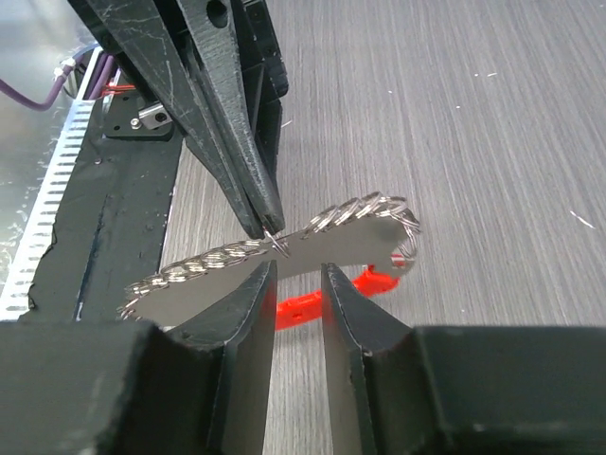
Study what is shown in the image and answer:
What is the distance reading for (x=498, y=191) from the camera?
343 mm

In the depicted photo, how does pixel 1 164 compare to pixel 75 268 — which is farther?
pixel 1 164

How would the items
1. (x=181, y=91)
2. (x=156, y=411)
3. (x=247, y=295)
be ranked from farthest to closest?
(x=181, y=91) > (x=247, y=295) > (x=156, y=411)

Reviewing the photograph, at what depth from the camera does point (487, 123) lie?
380 mm

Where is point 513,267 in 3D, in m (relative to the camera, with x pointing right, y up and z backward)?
(0.176, -0.034, -0.310)

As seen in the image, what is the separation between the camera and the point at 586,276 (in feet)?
1.002

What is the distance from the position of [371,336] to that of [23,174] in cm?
40.8

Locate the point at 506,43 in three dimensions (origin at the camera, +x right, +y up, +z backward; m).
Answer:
(0.238, 0.217, -0.433)

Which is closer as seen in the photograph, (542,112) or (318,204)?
(318,204)

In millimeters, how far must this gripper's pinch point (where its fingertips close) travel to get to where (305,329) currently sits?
153

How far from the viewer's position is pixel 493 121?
38.1cm

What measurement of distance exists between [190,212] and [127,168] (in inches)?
3.29

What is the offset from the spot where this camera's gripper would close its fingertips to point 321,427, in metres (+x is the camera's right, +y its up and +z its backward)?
(0.015, -0.122, -0.109)

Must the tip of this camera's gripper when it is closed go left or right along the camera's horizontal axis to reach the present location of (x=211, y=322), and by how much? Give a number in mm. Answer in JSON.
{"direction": "left", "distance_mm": 18}

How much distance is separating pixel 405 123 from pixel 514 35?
0.201 meters

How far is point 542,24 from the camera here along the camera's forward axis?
0.448 metres

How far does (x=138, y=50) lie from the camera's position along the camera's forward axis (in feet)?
0.427

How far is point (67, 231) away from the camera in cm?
32.7

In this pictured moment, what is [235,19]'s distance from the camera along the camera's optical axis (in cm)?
15.5

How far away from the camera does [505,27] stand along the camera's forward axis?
0.446 metres

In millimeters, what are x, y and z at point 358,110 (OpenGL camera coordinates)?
(57, 122, -389)

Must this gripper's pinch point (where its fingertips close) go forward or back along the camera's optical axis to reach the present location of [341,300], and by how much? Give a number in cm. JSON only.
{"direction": "back", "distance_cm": 4.9}

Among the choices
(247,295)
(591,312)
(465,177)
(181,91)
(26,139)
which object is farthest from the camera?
(26,139)

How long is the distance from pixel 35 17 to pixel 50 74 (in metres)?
0.112

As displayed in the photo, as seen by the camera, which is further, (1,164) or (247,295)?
(1,164)

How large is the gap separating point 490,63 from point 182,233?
1.255 feet
